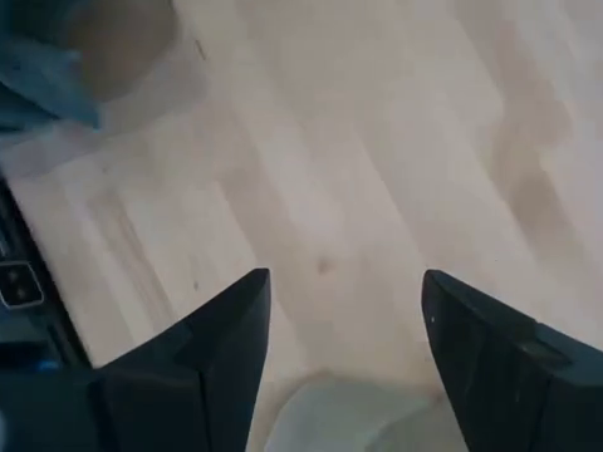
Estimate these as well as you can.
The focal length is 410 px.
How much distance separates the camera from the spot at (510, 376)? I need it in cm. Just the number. 6.7
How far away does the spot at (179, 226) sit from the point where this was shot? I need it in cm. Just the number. 40.4
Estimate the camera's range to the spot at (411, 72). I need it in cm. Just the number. 39.6
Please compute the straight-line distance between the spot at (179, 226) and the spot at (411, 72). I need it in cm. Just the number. 27.5
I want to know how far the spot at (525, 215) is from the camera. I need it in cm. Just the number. 38.1
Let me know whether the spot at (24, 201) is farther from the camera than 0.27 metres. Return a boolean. True
